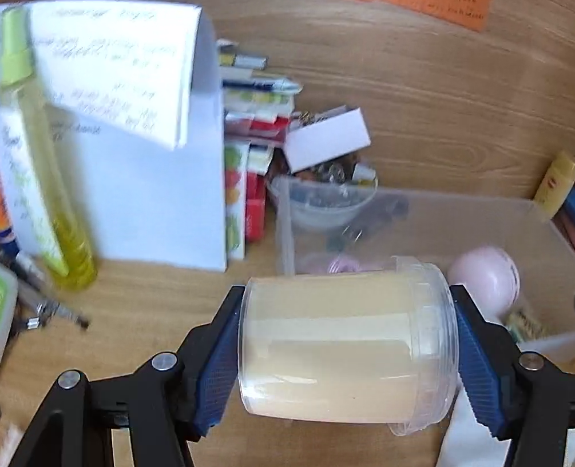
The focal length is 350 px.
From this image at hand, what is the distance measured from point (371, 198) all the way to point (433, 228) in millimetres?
74

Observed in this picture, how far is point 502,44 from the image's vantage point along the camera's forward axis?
0.278 meters

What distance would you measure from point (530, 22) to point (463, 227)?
0.240 meters

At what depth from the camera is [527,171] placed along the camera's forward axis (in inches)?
15.21

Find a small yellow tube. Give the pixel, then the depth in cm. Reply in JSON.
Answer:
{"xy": [557, 183], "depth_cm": 34.4}

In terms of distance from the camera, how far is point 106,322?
244mm

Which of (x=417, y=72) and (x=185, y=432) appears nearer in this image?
(x=185, y=432)

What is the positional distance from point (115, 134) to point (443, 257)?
31.4 cm

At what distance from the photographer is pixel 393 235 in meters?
0.311

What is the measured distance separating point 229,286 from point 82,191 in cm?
14.3

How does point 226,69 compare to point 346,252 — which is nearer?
point 226,69

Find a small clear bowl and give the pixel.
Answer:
(328, 204)

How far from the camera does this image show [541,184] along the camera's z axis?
377mm

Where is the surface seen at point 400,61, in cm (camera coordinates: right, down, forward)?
(10.7, -16.9, 30.2)

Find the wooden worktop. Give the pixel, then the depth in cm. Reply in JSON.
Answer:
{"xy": [148, 318], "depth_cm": 25.3}

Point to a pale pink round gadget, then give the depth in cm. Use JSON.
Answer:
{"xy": [485, 276], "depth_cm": 23.4}

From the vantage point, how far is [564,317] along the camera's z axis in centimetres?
23.8

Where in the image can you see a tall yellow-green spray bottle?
[36, 171]

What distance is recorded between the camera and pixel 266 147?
255 mm

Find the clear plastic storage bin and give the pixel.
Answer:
[464,222]

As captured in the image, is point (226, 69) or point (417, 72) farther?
point (417, 72)

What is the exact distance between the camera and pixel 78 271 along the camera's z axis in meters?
0.253

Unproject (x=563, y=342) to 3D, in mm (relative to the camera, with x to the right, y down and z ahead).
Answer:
(177, 78, 171)
